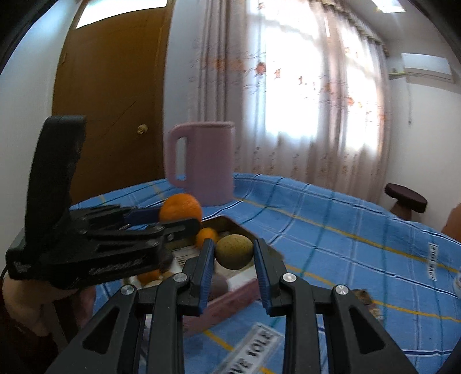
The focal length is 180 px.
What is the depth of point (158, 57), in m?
0.772
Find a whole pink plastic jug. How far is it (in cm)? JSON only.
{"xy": [209, 181], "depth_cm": 44.1}
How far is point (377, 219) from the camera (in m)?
0.296
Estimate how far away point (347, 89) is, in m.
1.113
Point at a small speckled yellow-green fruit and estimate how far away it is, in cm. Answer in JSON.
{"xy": [234, 249], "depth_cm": 11.3}
